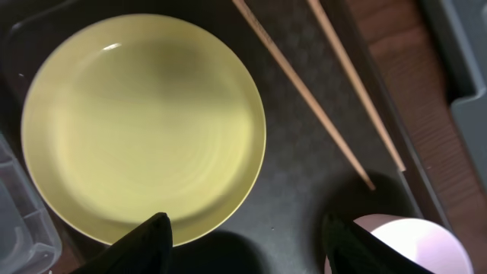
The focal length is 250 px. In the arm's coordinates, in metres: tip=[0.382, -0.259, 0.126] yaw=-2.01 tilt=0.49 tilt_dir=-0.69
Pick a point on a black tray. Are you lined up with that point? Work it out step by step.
Black tray: pixel (310, 185)
Going straight down, the gripper lands at: (225, 178)
Error right in the image ≈ 0.079 m
Error up in the image ≈ -0.008 m
Image right, in the arm's axes = (cos(yaw), sin(yaw)) = (cos(-2.01), sin(-2.01)) = (-0.425, -0.905)
Image up, in the arm's axes = (-sin(yaw), cos(yaw)) = (0.905, -0.425)
Move = error right * image right + error up * image up = 0.079 * (-0.425, -0.905) + (-0.008) * (0.905, -0.425) = (-0.041, -0.068) m
Goal = tip + move = (0.382, -0.259) + (-0.041, -0.068) = (0.341, -0.327) m
Length of the move = sqrt((-0.041)^2 + (-0.068)^2) = 0.079 m
Lined up (within 0.02 m)? 0.079 >= 0.02, so no
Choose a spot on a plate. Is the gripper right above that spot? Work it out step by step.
Plate: pixel (144, 120)
Going straight down, the gripper lands at: (225, 178)
Error right in the image ≈ -0.069 m
Error up in the image ≈ 0.049 m
Image right, in the arm's axes = (cos(yaw), sin(yaw)) = (cos(-2.01), sin(-2.01)) = (-0.425, -0.905)
Image up, in the arm's axes = (-sin(yaw), cos(yaw)) = (0.905, -0.425)
Move = error right * image right + error up * image up = -0.069 * (-0.425, -0.905) + 0.049 * (0.905, -0.425) = (0.074, 0.042) m
Goal = tip + move = (0.382, -0.259) + (0.074, 0.042) = (0.456, -0.217) m
Length of the move = sqrt(0.074^2 + 0.042^2) = 0.085 m
Lined up (within 0.02 m)? 0.085 >= 0.02, so no
